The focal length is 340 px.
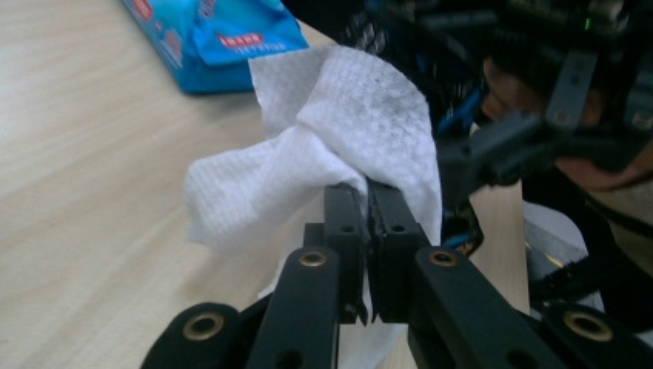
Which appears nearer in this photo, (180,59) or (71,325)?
(71,325)

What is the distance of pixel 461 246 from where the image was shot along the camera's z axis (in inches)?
6.62

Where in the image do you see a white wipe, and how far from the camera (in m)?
[322,145], 0.099 m

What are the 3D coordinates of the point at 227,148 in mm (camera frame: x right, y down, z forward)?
(-70, -26, 235)

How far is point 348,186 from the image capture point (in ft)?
0.321

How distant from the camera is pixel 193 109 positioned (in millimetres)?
248

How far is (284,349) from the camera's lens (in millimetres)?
49

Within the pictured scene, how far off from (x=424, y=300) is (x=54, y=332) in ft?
0.484

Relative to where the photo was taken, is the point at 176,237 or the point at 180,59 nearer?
the point at 176,237

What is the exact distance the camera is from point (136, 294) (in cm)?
15.1

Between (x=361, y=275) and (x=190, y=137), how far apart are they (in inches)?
7.40

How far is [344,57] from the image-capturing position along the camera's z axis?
10.2 cm

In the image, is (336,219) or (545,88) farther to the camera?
(545,88)

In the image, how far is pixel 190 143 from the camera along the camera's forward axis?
225 mm

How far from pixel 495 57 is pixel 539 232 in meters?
1.664

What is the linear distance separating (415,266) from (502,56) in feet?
0.430

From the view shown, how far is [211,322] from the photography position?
0.193 ft

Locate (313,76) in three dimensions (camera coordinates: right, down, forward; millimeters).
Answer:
(-5, -37, 114)
